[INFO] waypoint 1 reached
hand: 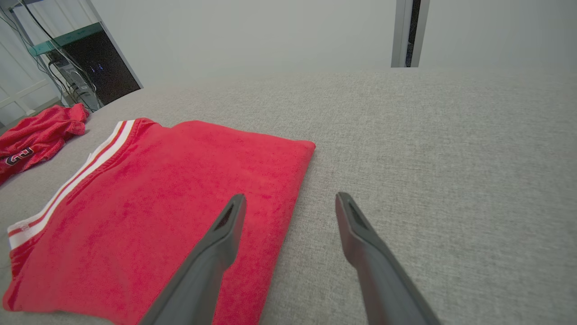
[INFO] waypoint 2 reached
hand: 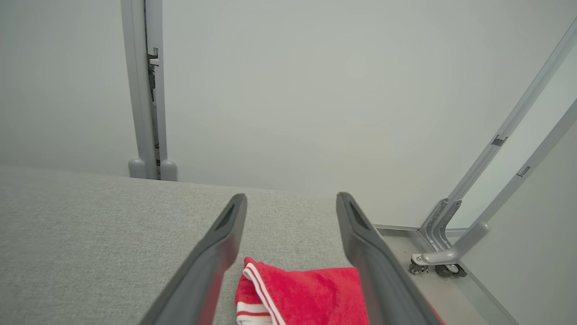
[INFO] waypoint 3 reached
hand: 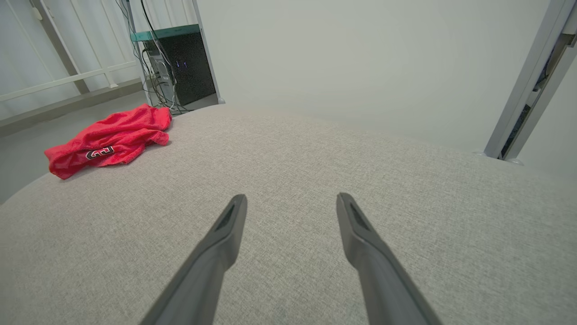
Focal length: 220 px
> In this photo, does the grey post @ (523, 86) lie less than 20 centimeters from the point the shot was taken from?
no
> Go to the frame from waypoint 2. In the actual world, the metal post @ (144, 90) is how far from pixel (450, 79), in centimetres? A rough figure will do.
73
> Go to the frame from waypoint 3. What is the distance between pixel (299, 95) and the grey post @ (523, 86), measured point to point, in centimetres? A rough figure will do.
54
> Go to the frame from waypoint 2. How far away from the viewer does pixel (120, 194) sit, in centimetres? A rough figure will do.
26
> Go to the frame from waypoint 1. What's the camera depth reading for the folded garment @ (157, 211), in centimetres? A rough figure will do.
15
